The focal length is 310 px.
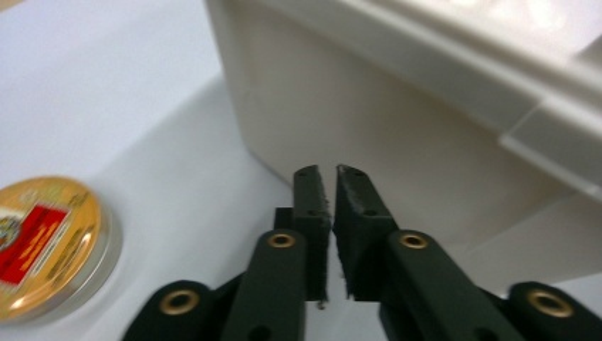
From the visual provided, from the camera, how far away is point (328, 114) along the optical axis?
0.118 meters

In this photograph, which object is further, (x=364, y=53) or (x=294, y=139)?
(x=294, y=139)

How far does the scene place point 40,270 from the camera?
13.7cm

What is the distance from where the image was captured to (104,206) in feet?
0.528

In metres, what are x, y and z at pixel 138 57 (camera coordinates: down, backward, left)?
(-0.091, -0.246, 0.131)

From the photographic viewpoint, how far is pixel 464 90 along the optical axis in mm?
72

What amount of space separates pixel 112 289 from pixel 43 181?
0.221 ft

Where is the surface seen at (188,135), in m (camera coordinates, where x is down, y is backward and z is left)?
(-0.024, -0.207, 0.076)

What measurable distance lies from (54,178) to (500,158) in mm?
200

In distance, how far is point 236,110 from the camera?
165 millimetres

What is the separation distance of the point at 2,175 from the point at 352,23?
0.750 ft

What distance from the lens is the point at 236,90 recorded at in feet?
0.497

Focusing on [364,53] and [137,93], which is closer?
[364,53]

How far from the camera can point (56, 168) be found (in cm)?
19.1

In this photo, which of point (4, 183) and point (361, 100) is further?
point (4, 183)

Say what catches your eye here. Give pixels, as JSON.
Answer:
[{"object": "container wall", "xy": [369, 134]}]

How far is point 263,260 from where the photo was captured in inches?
2.49

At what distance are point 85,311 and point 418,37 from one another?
184 millimetres
